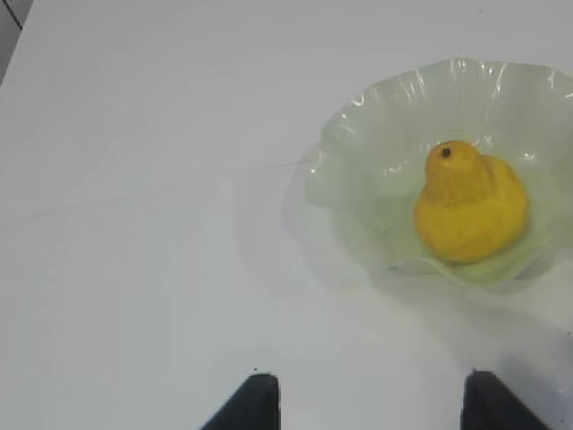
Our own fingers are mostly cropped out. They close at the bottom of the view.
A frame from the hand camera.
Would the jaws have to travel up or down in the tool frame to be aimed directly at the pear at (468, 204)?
down
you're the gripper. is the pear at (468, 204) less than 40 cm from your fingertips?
yes
